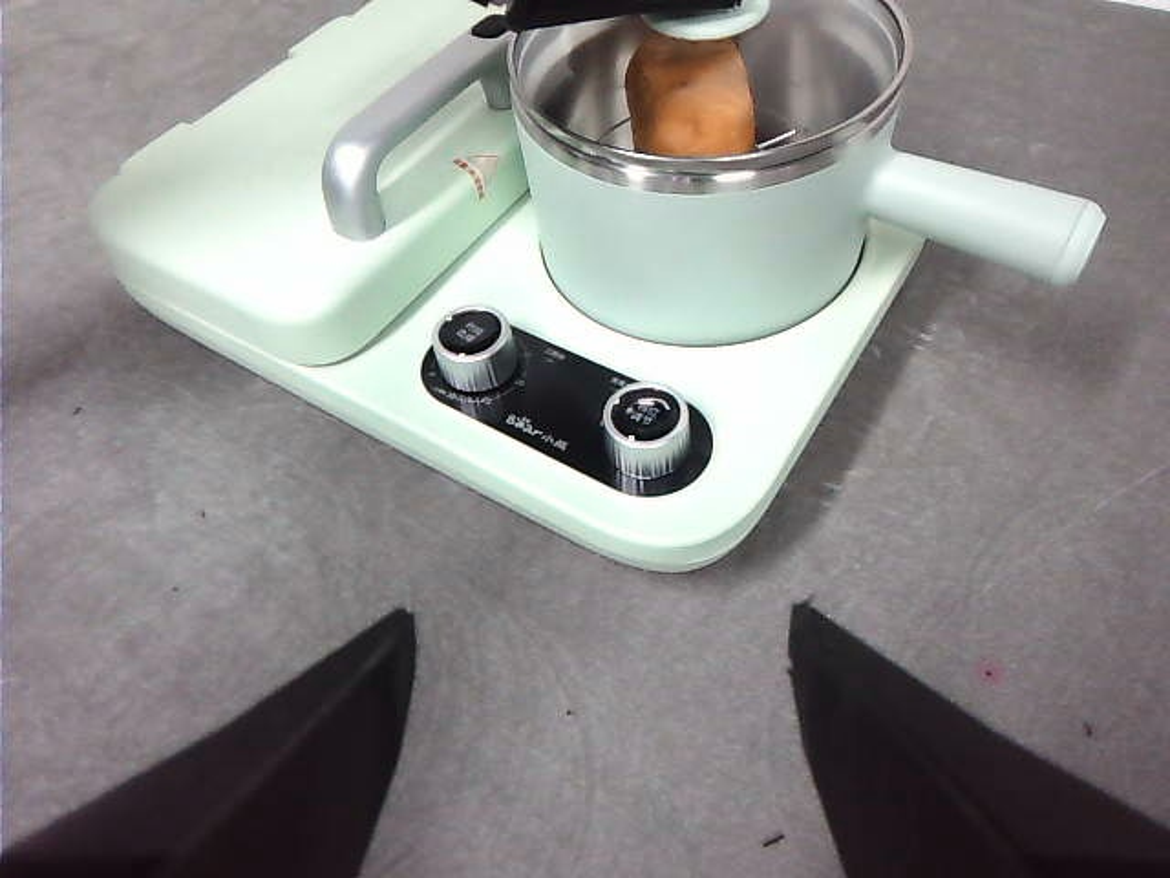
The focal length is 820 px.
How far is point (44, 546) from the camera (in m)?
0.386
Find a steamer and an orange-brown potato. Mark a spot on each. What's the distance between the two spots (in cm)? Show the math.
Steamer: pixel (702, 246), depth ≈ 31.0 cm
Orange-brown potato: pixel (691, 97), depth ≈ 32.6 cm
Difference across the image ≈ 6.2 cm
Depth difference = 32.6 - 31.0 = 1.6 cm
Straight-line distance = √(difference across the image² + depth difference²) = √(6.2² + 1.6²) = 6.4 cm
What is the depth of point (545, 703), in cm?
32.3
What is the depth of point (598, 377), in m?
0.347
